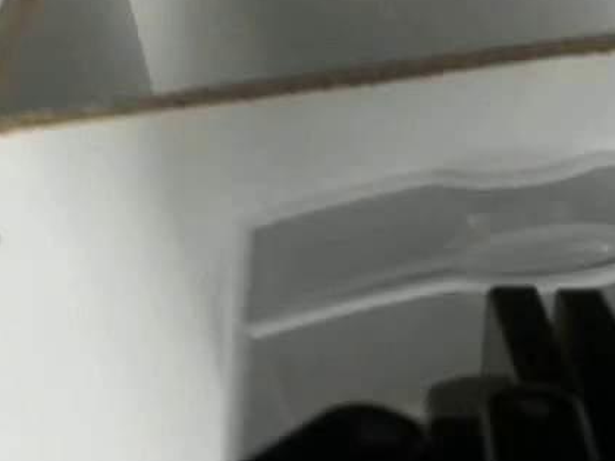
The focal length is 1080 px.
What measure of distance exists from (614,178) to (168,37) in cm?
35.9

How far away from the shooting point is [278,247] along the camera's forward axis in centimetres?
31.7

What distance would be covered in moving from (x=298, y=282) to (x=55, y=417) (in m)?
0.131

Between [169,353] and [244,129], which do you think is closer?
[244,129]

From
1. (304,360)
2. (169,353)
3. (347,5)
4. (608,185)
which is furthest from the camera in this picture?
(347,5)

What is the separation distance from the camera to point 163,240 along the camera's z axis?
0.339 m

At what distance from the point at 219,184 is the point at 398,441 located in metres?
0.220

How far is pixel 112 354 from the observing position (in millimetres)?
364

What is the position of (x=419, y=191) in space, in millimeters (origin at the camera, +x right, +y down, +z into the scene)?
(33, -11, 322)

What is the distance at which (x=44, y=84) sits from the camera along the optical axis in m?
0.411

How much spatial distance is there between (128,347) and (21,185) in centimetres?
6.7

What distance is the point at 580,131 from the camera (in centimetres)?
32.2

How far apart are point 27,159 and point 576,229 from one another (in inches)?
6.30

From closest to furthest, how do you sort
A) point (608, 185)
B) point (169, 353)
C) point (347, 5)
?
point (608, 185) → point (169, 353) → point (347, 5)

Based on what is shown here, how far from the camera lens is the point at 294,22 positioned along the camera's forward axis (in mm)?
614

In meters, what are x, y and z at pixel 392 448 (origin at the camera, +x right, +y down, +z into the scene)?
(0.009, 0.023, 0.114)

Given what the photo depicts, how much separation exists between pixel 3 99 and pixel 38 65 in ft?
0.158

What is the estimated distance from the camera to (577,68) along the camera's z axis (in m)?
0.311

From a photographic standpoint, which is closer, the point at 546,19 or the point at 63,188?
the point at 63,188

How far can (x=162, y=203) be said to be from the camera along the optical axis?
33.2 centimetres

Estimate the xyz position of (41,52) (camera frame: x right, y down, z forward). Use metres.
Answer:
(-0.099, -0.066, 0.414)

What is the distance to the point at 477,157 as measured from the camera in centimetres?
32.6
